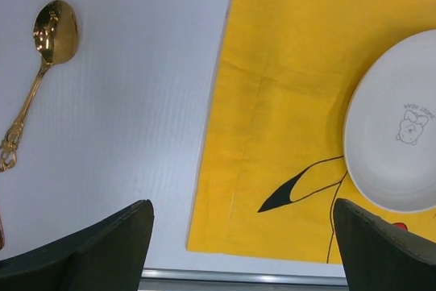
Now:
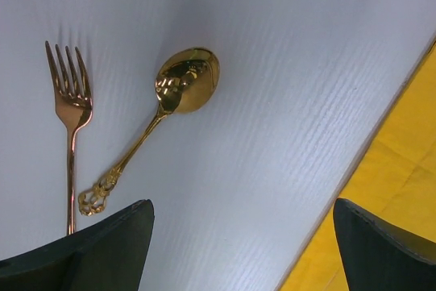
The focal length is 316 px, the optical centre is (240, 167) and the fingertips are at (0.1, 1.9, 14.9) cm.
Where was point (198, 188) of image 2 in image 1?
[93, 129]
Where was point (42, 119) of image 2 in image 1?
out of view
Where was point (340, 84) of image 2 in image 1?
[179, 21]
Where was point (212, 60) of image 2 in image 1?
[69, 9]
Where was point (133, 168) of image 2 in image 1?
[32, 118]
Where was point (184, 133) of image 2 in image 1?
[68, 81]
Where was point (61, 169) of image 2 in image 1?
out of view
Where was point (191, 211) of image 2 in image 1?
[93, 152]
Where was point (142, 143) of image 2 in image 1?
[34, 95]
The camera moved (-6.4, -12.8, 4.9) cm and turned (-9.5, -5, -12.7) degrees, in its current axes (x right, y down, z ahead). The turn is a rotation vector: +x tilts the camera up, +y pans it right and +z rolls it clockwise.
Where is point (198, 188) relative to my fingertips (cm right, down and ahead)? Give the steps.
Same point in image 1: (93, 129)
Lens distortion: small
Without the rotation = (93, 129) rotated by (9.5, 5, 12.7) degrees = (137, 48)
Disparity in y = 48 - 188 = -140 px
Pixels from centre = 48 - 167 = -119 px
Depth = (focal length * move down - pixels from centre * move ahead) / disparity = (316 * (-12.8) - (-119) * 4.9) / (-140) = (-4044.8 - (-583.1)) / (-140) = -3461.7 / (-140) = 24.7 cm
Right of the camera = (x - centre x) * depth / focal length = (198 - 240) * 24.7 / 316 = -3.3 cm
Down from the camera = (y - centre y) * depth / focal length = (188 - 167) * 24.7 / 316 = 1.6 cm
From the fingertips = (right, down, depth) - fingertips = (-3.3, 1.6, 24.7) - (0.1, 1.9, 14.9) = (-3.4, -0.3, 9.8) cm
Between the fingers? no
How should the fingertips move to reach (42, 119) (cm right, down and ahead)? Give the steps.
Same point in image 1: out of view, so can't triangulate
Estimated depth ≈ 21.2 cm
Right of the camera ≈ -13.5 cm
Down from the camera ≈ -3.2 cm
From the fingertips = (right, down, depth) - fingertips = (-13.5, -3.2, 21.2) - (0.1, 1.9, 14.9) = (-13.6, -5.1, 6.3) cm
Between the fingers? no
